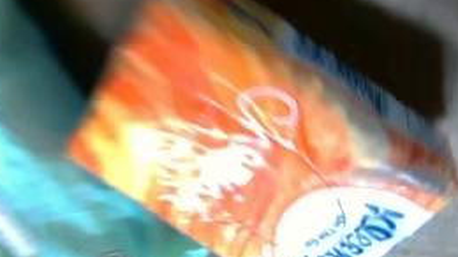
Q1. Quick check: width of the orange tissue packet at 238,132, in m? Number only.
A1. 0.070

